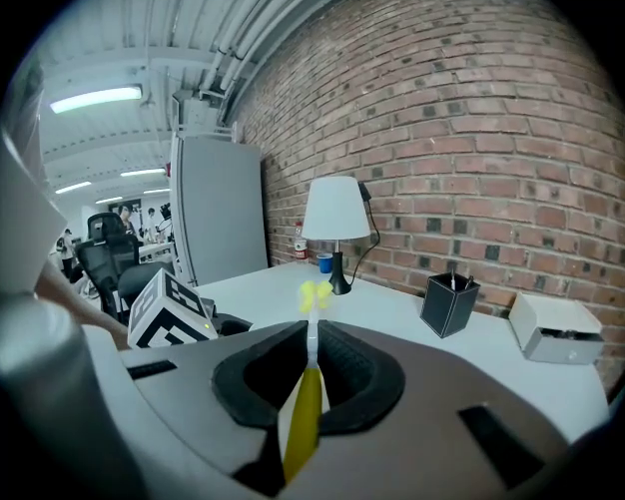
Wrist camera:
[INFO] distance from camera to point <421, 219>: 39.1 cm
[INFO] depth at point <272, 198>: 99.8 cm
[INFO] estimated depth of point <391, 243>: 47.8 cm
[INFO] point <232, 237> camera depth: 87.1 cm
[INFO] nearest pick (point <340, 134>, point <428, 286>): point <428, 286>
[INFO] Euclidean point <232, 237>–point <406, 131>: 99.3 cm
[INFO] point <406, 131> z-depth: 35.0 cm
